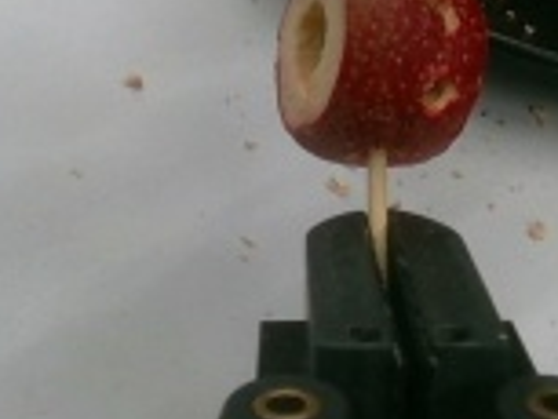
distance from camera to the spot at pixel (x=523, y=282) in cm? Answer: The spot at pixel (x=523, y=282) sits about 16.3 cm away.
From where this photo was taken, how far away is the spot at pixel (x=253, y=180) in cm? Answer: It's about 17.3 cm away.
How far from the camera would you say the spot at pixel (x=475, y=176) is in cm? Answer: 17.9 cm, roughly.
Given the spot at pixel (x=472, y=56) and the spot at pixel (x=253, y=307), return the one closer to the camera. Answer: The spot at pixel (x=472, y=56) is nearer.
What distance separates the spot at pixel (x=82, y=315) from the camera in cm? Answer: Maybe 14.9 cm.
